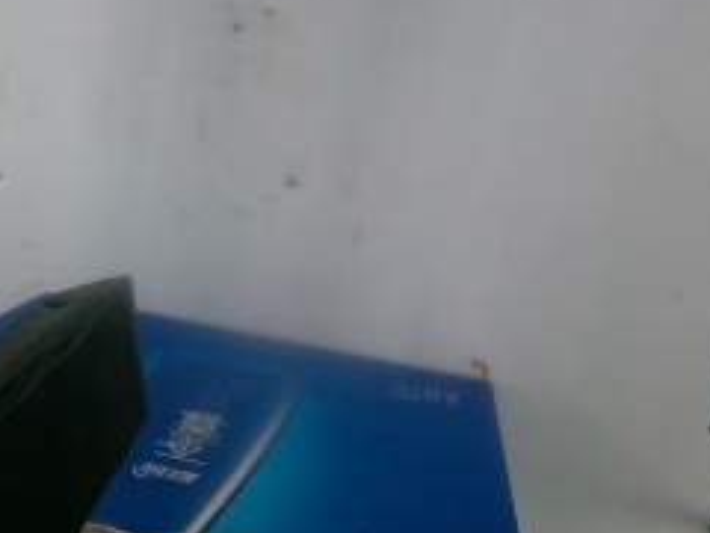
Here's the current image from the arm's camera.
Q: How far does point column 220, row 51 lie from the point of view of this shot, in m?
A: About 0.304 meters
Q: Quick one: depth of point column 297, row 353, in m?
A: About 0.331 meters
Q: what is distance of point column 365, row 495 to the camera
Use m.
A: About 0.229 meters
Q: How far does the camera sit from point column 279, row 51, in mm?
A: About 301 millimeters
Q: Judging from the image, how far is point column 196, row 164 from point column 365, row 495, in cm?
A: About 18.1 centimeters
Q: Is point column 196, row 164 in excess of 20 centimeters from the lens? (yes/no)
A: Yes
